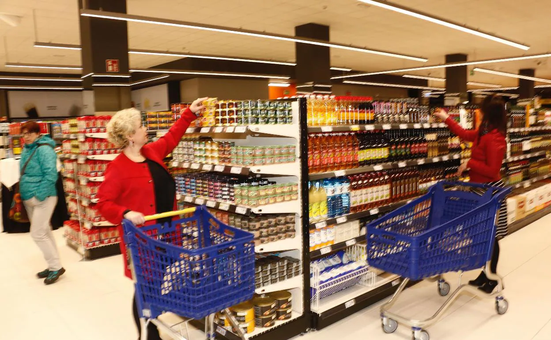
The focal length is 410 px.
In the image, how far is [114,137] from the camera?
8.84ft

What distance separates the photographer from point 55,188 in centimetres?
483

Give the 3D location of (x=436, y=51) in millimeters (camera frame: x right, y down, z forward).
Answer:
(5513, -4065, 14070)

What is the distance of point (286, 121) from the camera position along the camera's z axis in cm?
322

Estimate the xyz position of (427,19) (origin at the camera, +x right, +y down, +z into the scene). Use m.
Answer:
(2.47, -2.44, 6.68)

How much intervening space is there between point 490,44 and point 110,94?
11.7 meters

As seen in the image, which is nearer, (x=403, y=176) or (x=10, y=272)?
(x=403, y=176)

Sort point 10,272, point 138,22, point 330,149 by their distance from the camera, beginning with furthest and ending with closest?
point 138,22 → point 10,272 → point 330,149

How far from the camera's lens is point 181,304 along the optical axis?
2176 millimetres

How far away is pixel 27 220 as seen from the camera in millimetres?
4949

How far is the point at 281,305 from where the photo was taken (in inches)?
128

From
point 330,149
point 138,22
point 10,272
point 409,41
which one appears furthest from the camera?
point 409,41

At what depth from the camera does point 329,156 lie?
11.8ft

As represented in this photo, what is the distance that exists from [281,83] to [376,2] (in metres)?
12.2

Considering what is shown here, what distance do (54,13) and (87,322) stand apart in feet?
22.3

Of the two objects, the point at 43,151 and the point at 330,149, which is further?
the point at 43,151

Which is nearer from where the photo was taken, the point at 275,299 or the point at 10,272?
the point at 275,299

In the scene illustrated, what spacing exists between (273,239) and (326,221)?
56 cm

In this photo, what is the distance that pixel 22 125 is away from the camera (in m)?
4.98

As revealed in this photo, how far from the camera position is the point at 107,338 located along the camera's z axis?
340 centimetres

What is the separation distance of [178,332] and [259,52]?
1216 centimetres

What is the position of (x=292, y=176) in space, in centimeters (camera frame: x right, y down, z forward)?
(14, 5, 333)

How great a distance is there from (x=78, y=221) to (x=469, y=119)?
5.69 metres
